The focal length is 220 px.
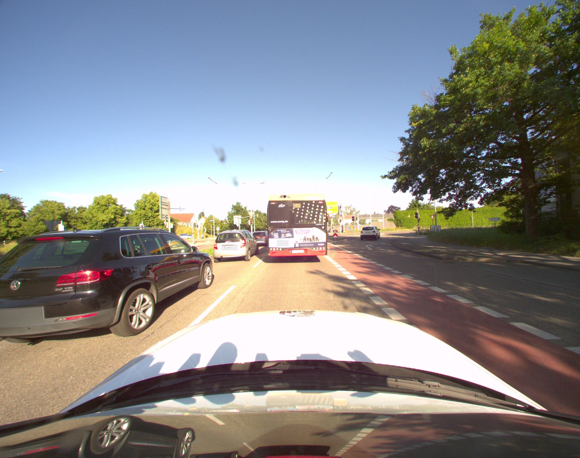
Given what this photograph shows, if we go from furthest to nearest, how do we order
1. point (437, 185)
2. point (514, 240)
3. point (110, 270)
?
point (437, 185)
point (514, 240)
point (110, 270)

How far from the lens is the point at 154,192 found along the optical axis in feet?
190

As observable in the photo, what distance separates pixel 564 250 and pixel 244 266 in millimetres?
13433

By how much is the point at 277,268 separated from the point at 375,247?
10.1m

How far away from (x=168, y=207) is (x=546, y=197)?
40386mm

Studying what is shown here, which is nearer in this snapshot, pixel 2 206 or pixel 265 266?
pixel 265 266

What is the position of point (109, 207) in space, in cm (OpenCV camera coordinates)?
(-4756, -505, 5583)

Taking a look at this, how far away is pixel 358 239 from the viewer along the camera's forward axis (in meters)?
25.6

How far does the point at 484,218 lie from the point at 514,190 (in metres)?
65.1

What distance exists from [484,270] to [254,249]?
33.1ft

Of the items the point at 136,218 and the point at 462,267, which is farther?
the point at 136,218

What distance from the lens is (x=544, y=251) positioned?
9.54 metres

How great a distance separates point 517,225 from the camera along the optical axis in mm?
14267

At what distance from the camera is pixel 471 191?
15.1 m

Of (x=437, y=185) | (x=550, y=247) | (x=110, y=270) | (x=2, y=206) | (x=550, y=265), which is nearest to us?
(x=110, y=270)

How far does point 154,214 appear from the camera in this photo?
55689 mm

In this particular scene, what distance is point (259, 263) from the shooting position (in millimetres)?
9792

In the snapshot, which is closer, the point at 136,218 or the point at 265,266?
the point at 265,266

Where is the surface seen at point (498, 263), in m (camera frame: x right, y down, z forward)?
(7.83, 1.35, 8.32)

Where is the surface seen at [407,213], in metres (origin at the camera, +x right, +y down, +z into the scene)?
(34.05, -4.13, 65.16)

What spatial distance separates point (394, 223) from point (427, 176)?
5499 cm

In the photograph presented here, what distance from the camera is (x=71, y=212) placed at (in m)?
58.0

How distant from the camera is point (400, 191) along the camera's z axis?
15.0m
